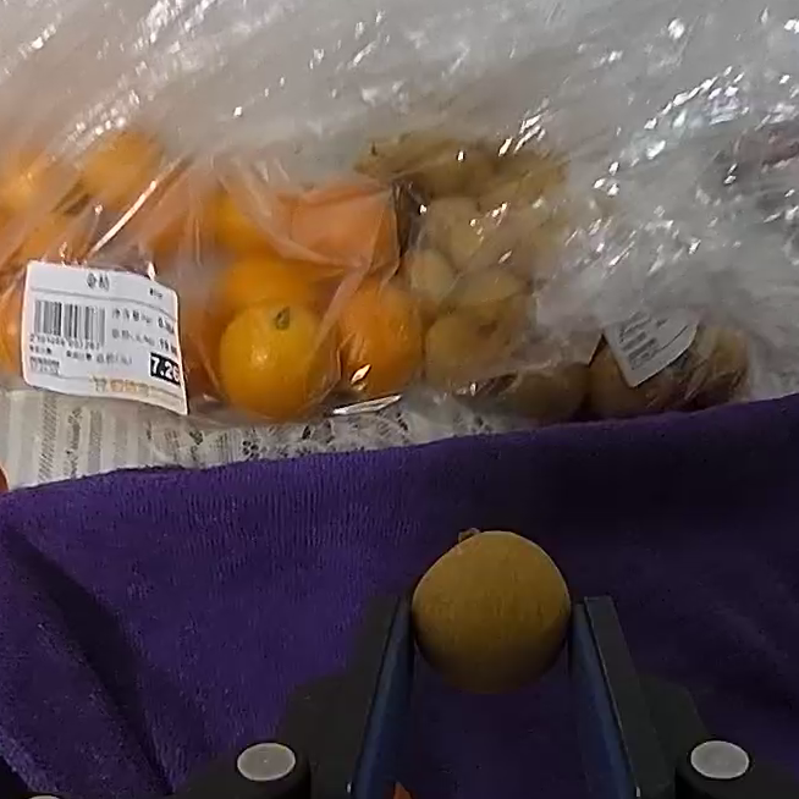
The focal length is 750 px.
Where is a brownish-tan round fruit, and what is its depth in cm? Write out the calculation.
Position in the image: (490, 607)
Endpoints: (438, 668), (549, 556)
Size in pixels = √((549 - 438)² + (668 - 556)²) = 158 px
Real size ≈ 2.4 cm
Depth = focal length × real size / size in pixels = 750 × 2.4 / 158 = 11.4 cm
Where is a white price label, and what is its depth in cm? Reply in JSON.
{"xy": [105, 339], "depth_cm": 18.4}
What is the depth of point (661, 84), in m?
0.18
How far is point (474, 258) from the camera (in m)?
0.21
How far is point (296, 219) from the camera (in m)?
0.20
